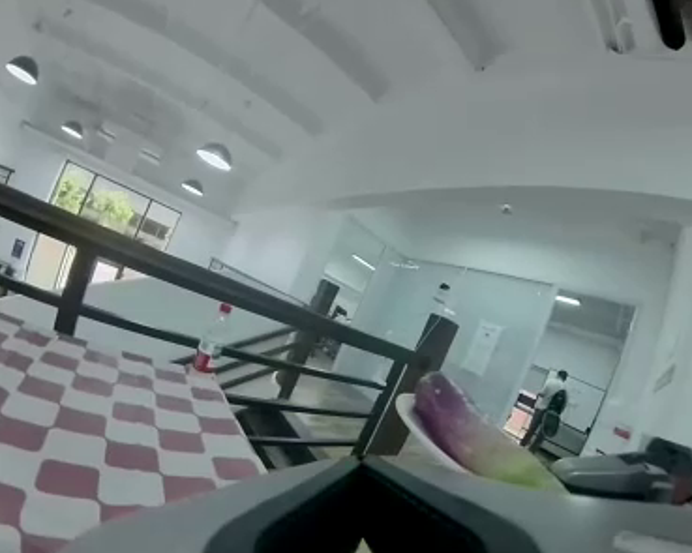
Q1. How much distance separates the camera from the point at (460, 145) in metres?
A1. 2.22m

Q2. What is the distance between the camera and the point at (602, 254) in metres?
A2. 2.63m

Q3. From the camera, how far is the point at (94, 293) in metres?
A3. 1.73m

